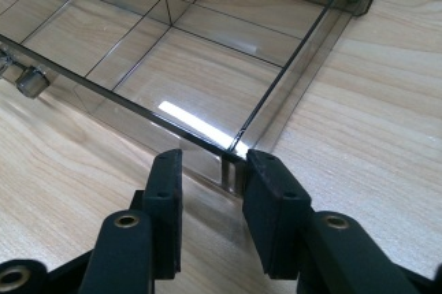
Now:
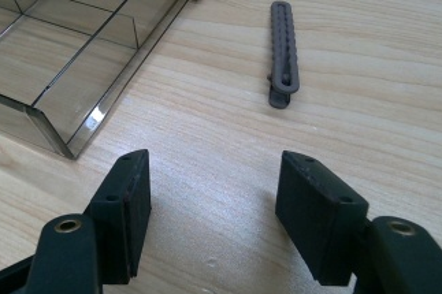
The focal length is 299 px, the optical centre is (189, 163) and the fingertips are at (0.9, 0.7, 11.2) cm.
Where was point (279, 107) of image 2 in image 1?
out of view
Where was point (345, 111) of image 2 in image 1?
out of view
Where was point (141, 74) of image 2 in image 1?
[302, 105]
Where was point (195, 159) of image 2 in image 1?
[372, 216]
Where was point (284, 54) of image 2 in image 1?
out of view
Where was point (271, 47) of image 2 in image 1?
out of view
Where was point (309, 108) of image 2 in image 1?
out of view
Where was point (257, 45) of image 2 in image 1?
[440, 77]
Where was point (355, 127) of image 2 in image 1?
out of view
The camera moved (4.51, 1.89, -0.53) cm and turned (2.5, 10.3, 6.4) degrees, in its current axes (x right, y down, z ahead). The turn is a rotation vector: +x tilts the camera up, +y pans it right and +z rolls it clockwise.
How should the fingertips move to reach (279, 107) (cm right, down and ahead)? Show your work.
Match in image 1: out of view, so can't triangulate
Depth: about 13.1 cm
Right of the camera = (x - centre x) * depth / focal length = (279 - 189) * 13.1 / 299 = 3.9 cm
Down from the camera = (y - centre y) * depth / focal length = (107 - 163) * 13.1 / 299 = -2.5 cm
Offset = (right, down, depth) - fingertips = (3.9, -2.5, 13.1) - (0.9, 0.7, 11.2) = (3.0, -3.2, 1.9) cm
Between the fingers? no
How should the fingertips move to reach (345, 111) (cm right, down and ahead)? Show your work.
Match in image 1: out of view, so can't triangulate
Depth: about 13.2 cm
Right of the camera = (x - centre x) * depth / focal length = (345 - 189) * 13.2 / 299 = 6.9 cm
Down from the camera = (y - centre y) * depth / focal length = (111 - 163) * 13.2 / 299 = -2.3 cm
Offset = (right, down, depth) - fingertips = (6.9, -2.3, 13.2) - (0.9, 0.7, 11.2) = (6.0, -3.0, 2.0) cm
Between the fingers? no
